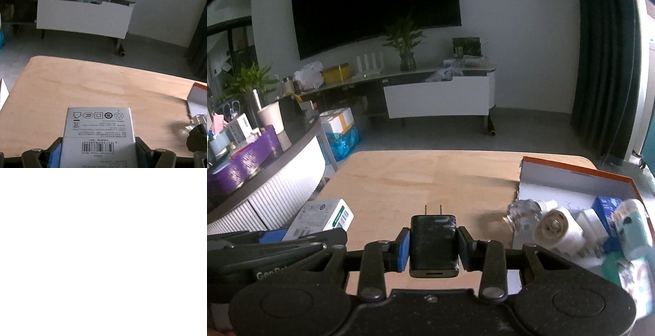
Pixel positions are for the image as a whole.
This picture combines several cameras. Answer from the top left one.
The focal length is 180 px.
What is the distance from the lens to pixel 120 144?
0.13m

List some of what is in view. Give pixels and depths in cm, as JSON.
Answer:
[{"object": "wooden table", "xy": [100, 89], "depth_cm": 36.7}, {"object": "flat grey box", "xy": [99, 145], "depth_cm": 12.9}]

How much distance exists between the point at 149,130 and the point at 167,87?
0.541ft

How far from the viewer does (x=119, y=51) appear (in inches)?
54.99

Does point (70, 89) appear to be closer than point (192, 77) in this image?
Yes

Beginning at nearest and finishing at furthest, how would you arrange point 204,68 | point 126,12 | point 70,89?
1. point 70,89
2. point 126,12
3. point 204,68

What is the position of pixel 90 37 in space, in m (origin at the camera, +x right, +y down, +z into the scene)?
(-0.112, -0.404, 1.535)

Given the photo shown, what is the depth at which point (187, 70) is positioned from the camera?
1426mm

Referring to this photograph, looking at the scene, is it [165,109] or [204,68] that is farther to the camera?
[204,68]

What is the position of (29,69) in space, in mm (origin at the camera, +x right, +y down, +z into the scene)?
(-161, -34, 380)

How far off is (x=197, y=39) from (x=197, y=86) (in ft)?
4.25

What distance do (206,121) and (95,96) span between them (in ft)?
0.72

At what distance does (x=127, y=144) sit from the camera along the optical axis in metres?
0.13

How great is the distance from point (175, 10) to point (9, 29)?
1421 millimetres

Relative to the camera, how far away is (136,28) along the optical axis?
62.75 inches

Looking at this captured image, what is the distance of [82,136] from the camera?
0.446ft

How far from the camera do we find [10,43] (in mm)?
1237

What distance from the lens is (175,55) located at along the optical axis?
1.60 meters
